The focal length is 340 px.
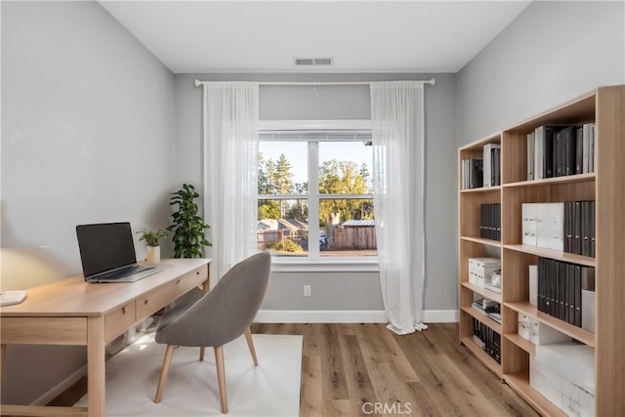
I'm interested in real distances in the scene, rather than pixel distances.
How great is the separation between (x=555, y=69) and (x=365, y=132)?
175 centimetres

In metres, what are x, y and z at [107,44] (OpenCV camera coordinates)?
(-1.48, -1.19, 2.49)

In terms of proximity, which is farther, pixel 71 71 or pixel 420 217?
pixel 420 217

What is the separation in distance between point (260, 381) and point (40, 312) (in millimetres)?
1360

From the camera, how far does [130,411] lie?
1938 millimetres

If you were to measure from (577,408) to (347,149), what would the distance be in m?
2.73

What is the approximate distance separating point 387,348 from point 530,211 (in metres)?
1.56

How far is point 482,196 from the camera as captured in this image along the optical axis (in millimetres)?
2941

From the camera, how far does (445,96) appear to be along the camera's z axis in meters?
3.52

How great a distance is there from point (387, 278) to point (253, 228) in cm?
143

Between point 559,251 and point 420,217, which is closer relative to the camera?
point 559,251

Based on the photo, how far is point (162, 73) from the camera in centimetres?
329

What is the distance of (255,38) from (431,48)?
59.6 inches

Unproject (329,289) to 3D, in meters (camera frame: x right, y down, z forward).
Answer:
(0.18, 0.84, 3.55)

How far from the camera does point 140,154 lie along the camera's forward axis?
2.92 m

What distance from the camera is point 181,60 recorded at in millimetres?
3242

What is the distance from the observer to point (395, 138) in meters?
3.44

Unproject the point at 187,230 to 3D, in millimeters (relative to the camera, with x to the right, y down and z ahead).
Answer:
(-1158, 209, 3199)

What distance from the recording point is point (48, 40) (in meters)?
1.95

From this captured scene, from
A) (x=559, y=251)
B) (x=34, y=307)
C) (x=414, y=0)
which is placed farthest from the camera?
(x=414, y=0)

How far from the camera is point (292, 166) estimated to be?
3.70 m

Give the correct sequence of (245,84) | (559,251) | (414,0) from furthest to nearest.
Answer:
(245,84), (414,0), (559,251)

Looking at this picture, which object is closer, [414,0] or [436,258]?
[414,0]
